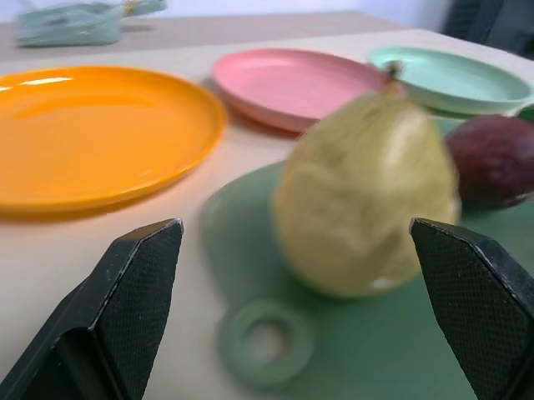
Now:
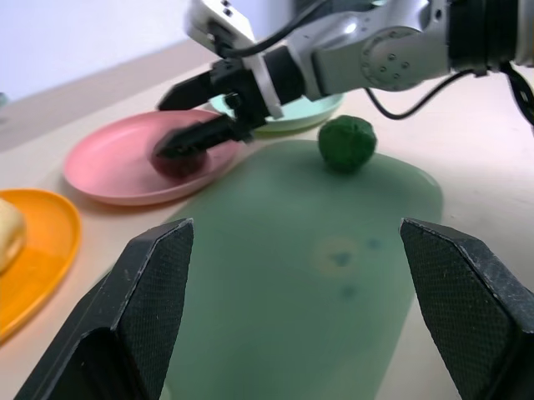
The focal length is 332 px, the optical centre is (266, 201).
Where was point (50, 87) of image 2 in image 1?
[200, 13]
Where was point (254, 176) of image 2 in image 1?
hidden
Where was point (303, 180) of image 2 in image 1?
hidden
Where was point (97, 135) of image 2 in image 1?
[248, 54]
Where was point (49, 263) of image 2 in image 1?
[184, 148]
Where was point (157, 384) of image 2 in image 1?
on the gripper
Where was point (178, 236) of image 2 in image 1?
on the gripper
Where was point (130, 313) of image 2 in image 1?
on the gripper
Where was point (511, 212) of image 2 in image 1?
out of view
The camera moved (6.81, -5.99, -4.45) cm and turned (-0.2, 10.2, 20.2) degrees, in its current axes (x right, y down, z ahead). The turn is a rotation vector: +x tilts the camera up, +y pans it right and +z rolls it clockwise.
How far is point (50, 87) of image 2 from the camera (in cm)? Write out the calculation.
Match in image 1: (200, 13)
Lens distortion: small
With the camera's turn undone = (200, 13) rotated by (0.2, -10.2, -20.2) degrees = (69, 46)
Shift in y = 46 - 87 = -41 px
Pixels from centre = 46 - 201 = -155 px
Depth = (focal length * move down - pixels from centre * move ahead) / shift = (332 * (-5.99) - (-155) * (-4.45)) / (-41) = (-1988.68 - 689.75) / (-41) = -2678.43 / (-41) = 65.3 cm
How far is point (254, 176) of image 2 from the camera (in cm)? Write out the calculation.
Match in image 1: hidden, so can't triangulate
Depth by eye ≈ 35.1 cm
